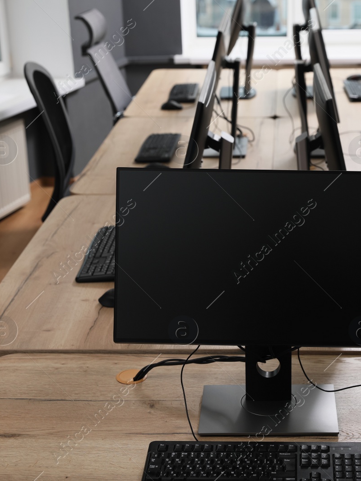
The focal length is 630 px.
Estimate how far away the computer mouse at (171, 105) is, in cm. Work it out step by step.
Opposite edges: (161, 106), (182, 105)
True size ≈ 11.9 cm
Size in the image = √((182 - 161)² + (106 - 105)²) = 21 px
Depth = focal length · true size / size in the image = 630 · 11.9 / 21 = 357.0 cm
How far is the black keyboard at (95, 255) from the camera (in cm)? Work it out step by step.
Opposite edges: (104, 226), (104, 281)
True size ≈ 16.2 cm
Size in the image = 281 - 226 = 55 px
Depth = focal length · true size / size in the image = 630 · 16.2 / 55 = 185.6 cm
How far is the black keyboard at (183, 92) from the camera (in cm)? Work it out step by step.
Opposite edges: (169, 93), (199, 92)
True size ≈ 17.9 cm
Size in the image = √((199 - 169)² + (93 - 92)²) = 30 px
Depth = focal length · true size / size in the image = 630 · 17.9 / 30 = 375.9 cm
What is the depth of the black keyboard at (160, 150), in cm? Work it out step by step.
Opposite edges: (134, 161), (180, 134)
True size ≈ 23.6 cm
Size in the image = √((180 - 134)² + (161 - 134)²) = 53 px
Depth = focal length · true size / size in the image = 630 · 23.6 / 53 = 280.5 cm
